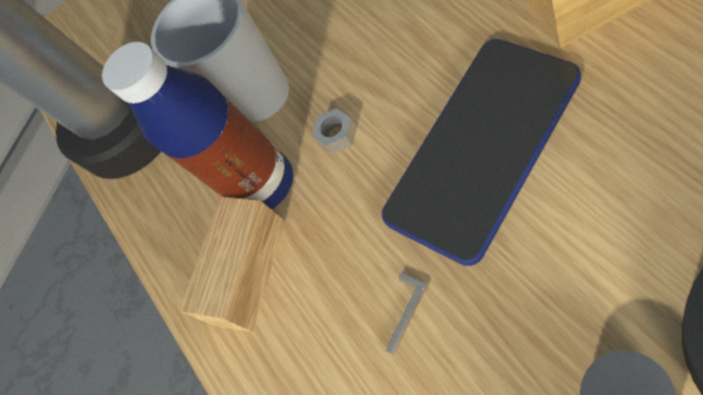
please estimate depth for the cup @ column 230, row 62
[centimeters] approximately 44.7 cm
In this picture, how far from the camera is point column 398, row 28? [centimeters] approximately 50.6 cm
distance from camera to the phone @ column 481, row 150? [centimeters] approximately 43.2 cm
Checking: how far is point column 149, row 151 from my camera right now? [centimeters] approximately 52.7 cm
Looking at this photo, what's the depth of point column 203, row 11? [centimeters] approximately 48.1 cm
Give me the range from the camera to point column 249, row 179. [centimeters] approximately 44.6 cm
